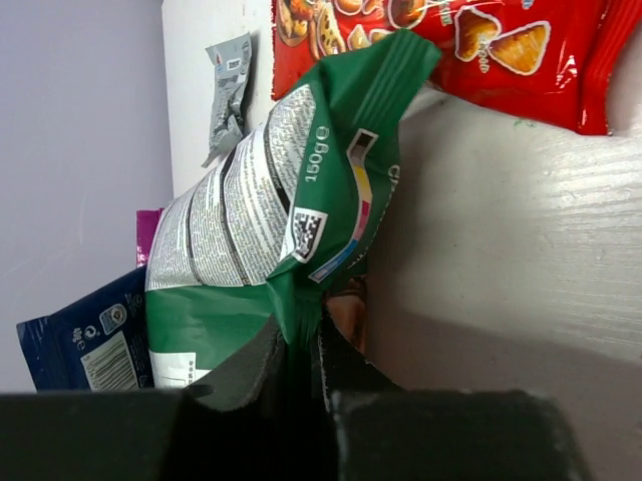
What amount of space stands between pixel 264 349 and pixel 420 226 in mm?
83

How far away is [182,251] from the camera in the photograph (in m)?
0.161

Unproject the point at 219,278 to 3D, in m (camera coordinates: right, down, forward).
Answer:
(-0.041, 0.013, 0.149)

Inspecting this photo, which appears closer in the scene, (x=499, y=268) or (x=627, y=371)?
(x=627, y=371)

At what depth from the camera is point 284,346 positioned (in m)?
0.101

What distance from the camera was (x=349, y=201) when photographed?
0.111 metres

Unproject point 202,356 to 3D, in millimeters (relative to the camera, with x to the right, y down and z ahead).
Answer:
(-49, 44, 153)

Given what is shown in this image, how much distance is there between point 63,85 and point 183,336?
53.0cm

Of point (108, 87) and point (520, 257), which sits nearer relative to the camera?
point (520, 257)

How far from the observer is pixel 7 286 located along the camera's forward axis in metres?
0.485

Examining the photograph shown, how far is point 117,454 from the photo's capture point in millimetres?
30

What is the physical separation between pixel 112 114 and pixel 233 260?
526 millimetres

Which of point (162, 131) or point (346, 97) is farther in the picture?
point (162, 131)

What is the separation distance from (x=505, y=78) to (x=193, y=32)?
428 millimetres

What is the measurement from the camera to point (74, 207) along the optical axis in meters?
0.524

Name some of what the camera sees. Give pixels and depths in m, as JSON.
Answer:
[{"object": "silver-grey packet", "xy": [229, 90], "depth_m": 0.309}, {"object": "red packet", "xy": [451, 40], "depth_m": 0.107}, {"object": "green-and-white packet", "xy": [251, 230], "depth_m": 0.132}, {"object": "magenta-purple packet", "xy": [146, 225], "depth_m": 0.315}, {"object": "dark blue packet", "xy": [85, 336], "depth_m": 0.180}]

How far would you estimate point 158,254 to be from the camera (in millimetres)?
179

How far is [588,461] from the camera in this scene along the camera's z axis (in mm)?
104
